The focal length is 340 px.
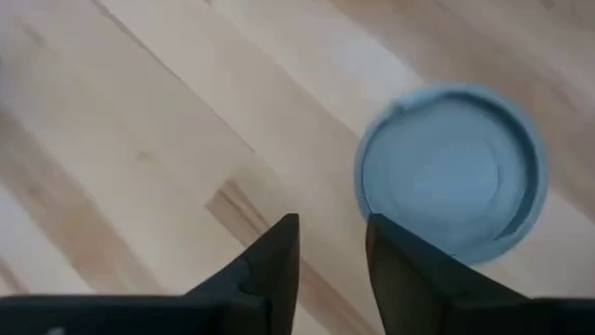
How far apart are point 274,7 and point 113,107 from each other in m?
0.119

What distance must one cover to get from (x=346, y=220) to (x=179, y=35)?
0.488 feet

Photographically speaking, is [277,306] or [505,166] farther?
[505,166]

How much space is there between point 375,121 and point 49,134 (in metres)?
0.214

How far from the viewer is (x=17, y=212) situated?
0.237 m

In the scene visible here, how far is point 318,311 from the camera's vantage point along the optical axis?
183mm

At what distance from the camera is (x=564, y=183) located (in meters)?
0.157

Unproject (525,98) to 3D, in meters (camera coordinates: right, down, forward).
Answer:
(0.110, -0.033, 0.162)

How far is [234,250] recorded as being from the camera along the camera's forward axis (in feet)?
0.644

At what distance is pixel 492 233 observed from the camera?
0.164 metres

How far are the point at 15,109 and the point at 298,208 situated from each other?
0.214 m

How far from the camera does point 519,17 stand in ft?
0.538

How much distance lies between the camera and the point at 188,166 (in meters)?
0.206

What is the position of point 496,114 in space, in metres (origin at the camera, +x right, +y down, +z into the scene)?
(0.096, -0.025, 0.163)

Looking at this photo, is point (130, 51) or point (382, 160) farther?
point (130, 51)

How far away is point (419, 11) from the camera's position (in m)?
0.176

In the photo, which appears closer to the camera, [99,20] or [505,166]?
[505,166]
